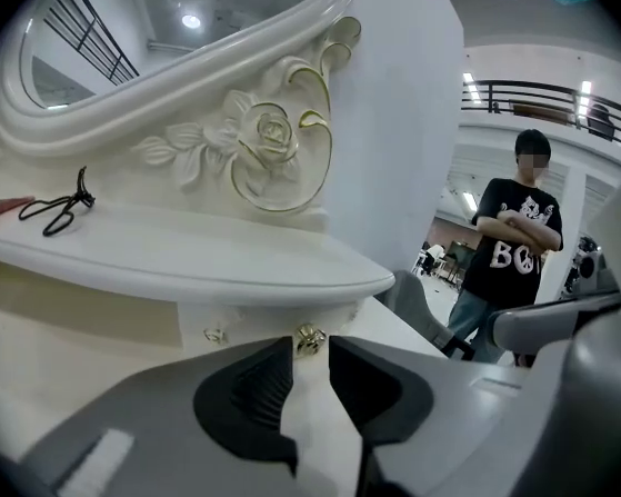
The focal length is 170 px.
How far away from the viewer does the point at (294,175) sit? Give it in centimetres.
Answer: 19.6cm
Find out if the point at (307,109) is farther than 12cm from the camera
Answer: yes
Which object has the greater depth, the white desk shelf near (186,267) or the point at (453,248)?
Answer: the point at (453,248)
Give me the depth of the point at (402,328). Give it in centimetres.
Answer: 23.1cm
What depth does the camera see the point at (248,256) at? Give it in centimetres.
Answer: 10.5cm
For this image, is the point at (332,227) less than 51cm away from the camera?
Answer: yes
